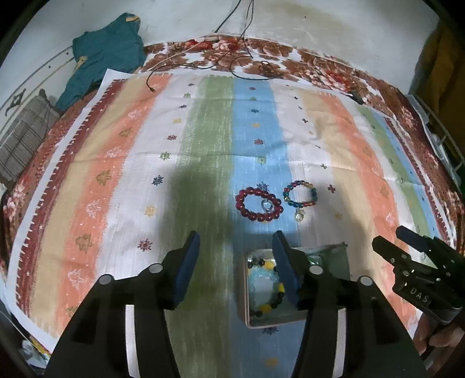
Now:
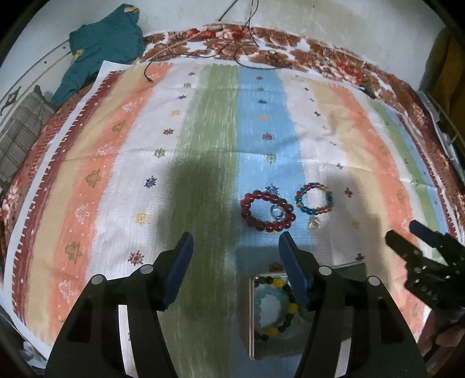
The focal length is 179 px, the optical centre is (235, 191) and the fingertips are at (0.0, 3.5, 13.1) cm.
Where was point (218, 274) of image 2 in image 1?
[217, 256]
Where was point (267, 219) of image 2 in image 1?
[259, 210]
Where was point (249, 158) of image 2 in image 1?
[243, 160]
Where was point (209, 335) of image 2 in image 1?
[210, 311]
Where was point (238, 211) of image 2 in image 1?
[233, 204]
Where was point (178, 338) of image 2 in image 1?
[182, 315]
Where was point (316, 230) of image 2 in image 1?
[302, 220]
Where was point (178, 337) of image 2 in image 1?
[181, 314]
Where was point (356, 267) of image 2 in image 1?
[337, 250]
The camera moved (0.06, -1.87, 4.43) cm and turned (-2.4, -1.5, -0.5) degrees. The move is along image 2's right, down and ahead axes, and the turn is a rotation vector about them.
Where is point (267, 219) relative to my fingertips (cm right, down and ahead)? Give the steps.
Same point in image 1: (259, 210)
Lens distortion: small
With the camera's turn undone = (259, 210) rotated by (2.4, 1.5, 0.5) degrees = (264, 203)
Shift in y = 203 - 219 = -16 px
Pixels from centre = 203 - 191 = 12 px
Depth = (focal length * move down - pixels from centre * move ahead) / shift = (179 * (-1.87) - 12 * 4.43) / (-16) = (-334.73 - 53.16) / (-16) = -387.89 / (-16) = 24.2 cm
Right of the camera = (x - centre x) * depth / focal length = (267 - 235) * 24.2 / 179 = 4.3 cm
Down from the camera = (y - centre y) * depth / focal length = (219 - 191) * 24.2 / 179 = 3.8 cm
From the fingertips = (right, down, depth) - fingertips = (4.3, 3.8, 24.2) - (0.0, 3.5, 13.1) = (4.3, 0.3, 11.1) cm
Between the fingers? no
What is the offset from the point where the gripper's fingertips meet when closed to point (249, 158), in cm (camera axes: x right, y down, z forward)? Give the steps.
Same point in image 1: (243, 160)
Lens distortion: small
With the camera's turn undone = (243, 160) rotated by (2.4, 1.5, 0.5) degrees = (248, 152)
Shift in y = 152 - 158 = -6 px, too small to triangulate
Depth by eye ~ 28.9 cm
Right of the camera ~ 2.3 cm
Down from the camera ~ -5.5 cm
From the fingertips = (right, down, depth) - fingertips = (2.3, -5.5, 28.9) - (0.0, 3.5, 13.1) = (2.3, -9.0, 15.8) cm
Between the fingers? no
